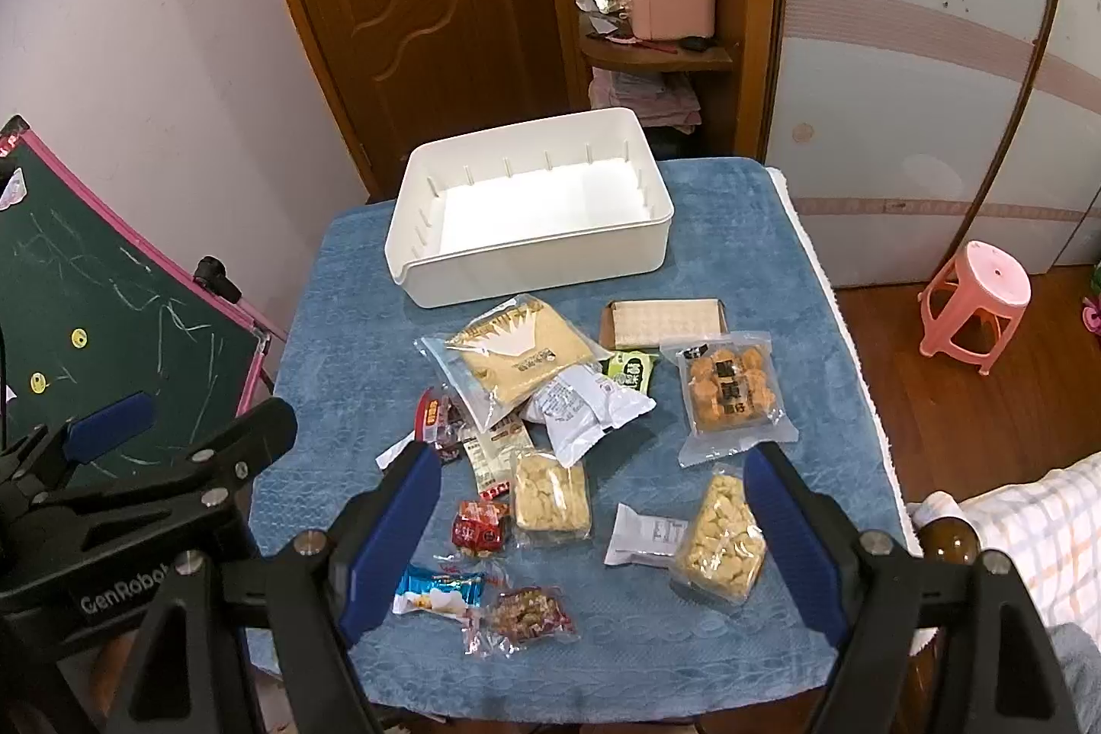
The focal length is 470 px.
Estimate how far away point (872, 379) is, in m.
1.12
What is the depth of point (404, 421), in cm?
44.0
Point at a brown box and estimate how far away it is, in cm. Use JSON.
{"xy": [662, 322], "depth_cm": 46.6}
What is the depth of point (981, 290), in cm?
89.3
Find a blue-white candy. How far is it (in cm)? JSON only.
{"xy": [437, 588], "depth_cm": 33.5}
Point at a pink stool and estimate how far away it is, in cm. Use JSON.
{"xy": [976, 299], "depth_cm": 91.6}
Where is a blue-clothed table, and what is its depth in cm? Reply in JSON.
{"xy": [347, 329], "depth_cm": 52.0}
